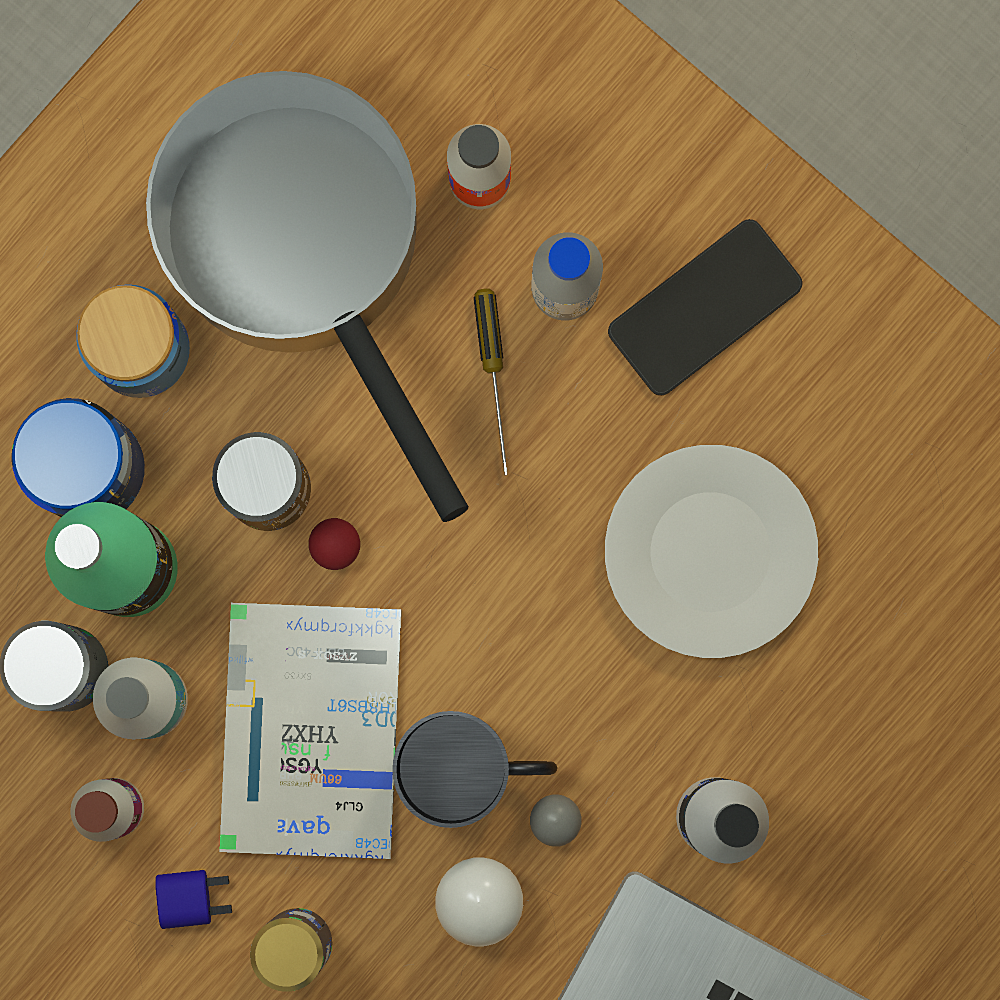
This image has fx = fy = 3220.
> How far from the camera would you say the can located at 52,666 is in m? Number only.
2.4
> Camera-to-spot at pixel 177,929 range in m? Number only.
2.5
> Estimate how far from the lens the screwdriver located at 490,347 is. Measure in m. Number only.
2.5
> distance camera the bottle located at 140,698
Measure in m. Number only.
2.3
